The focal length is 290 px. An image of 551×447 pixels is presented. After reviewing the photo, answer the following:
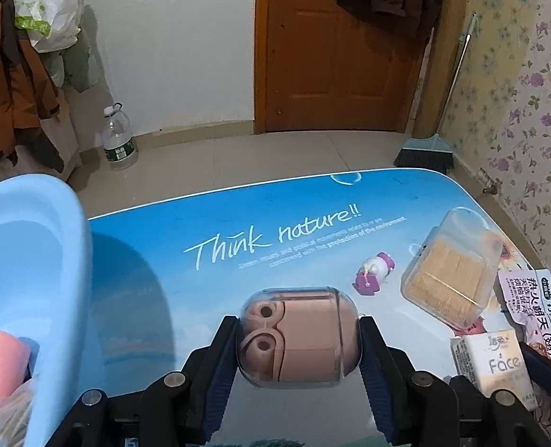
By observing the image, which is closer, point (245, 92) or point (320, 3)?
point (320, 3)

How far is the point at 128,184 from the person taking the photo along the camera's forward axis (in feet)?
4.044

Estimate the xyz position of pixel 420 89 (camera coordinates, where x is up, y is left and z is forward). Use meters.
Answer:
(0.803, -0.817, 1.416)

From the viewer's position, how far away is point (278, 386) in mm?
94

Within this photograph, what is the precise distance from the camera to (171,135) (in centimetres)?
143.1

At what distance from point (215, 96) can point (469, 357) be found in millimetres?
1482

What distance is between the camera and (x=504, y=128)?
0.938 meters

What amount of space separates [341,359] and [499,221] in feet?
4.448

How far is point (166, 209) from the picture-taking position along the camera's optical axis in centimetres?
26.5

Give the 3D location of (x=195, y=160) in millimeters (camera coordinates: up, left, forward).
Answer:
(306, 389, 1351)

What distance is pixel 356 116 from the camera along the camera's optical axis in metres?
1.533

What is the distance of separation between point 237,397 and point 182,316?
6.7 cm

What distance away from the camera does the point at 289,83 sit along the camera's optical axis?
135.4cm

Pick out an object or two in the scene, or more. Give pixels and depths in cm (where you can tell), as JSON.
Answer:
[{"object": "tabletop", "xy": [214, 307], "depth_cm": 18.9}, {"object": "clear capsule toy", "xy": [297, 337]}, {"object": "blue basin", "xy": [5, 288]}]

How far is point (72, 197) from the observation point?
12.4 centimetres

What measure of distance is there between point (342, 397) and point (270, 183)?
0.682 feet

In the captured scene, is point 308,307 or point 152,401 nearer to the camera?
point 152,401

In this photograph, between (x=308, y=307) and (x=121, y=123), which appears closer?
(x=308, y=307)
